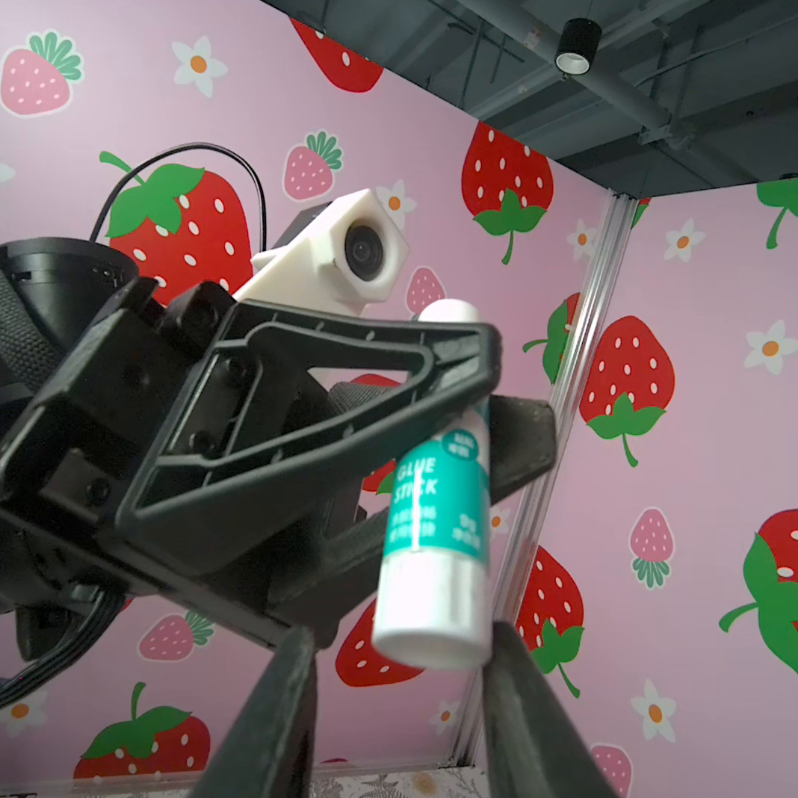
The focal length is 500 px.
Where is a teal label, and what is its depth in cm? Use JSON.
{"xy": [441, 480], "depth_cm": 9.2}
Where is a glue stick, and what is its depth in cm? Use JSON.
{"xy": [432, 601], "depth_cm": 7.7}
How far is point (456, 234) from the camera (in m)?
0.734
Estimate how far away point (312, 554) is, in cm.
12.4
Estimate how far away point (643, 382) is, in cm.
73.1
